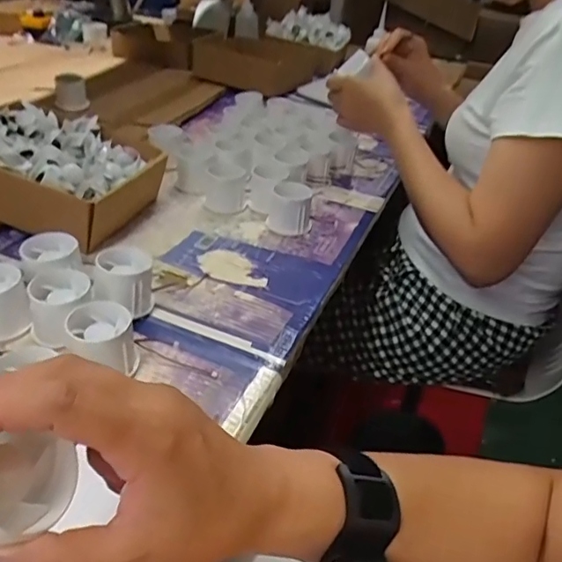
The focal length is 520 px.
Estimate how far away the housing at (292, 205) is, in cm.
66.8
